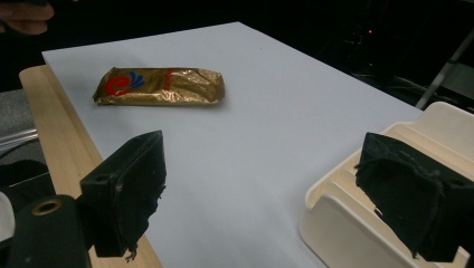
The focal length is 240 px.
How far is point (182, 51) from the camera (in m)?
0.533
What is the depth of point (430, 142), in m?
0.282
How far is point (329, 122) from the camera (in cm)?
39.2
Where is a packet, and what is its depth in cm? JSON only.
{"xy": [162, 86], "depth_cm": 37.6}
